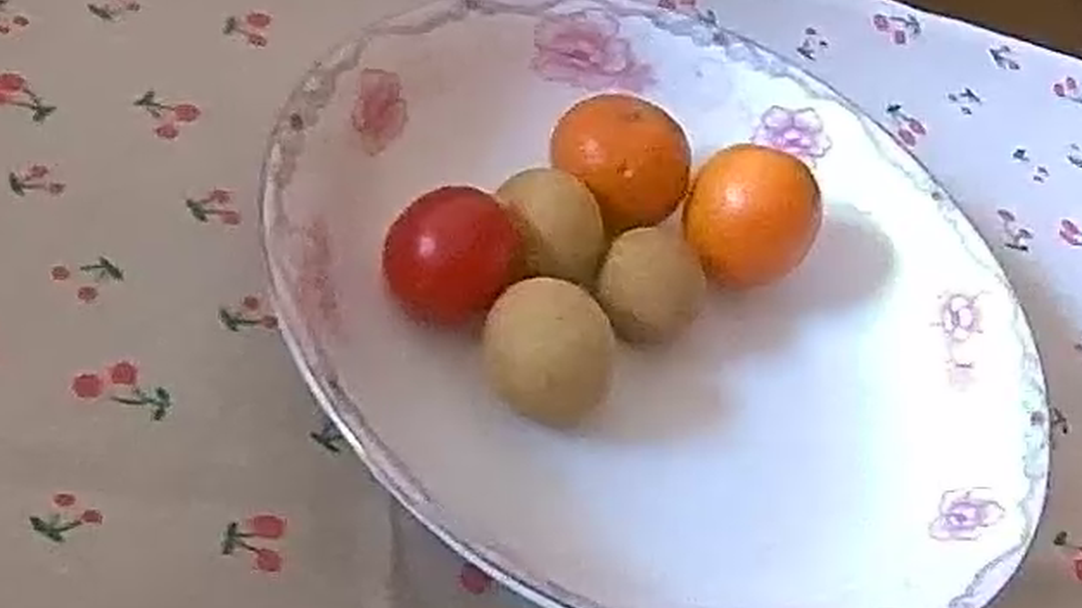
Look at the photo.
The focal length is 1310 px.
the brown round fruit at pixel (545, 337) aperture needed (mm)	26
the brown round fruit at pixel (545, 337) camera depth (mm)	253
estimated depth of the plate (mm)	277
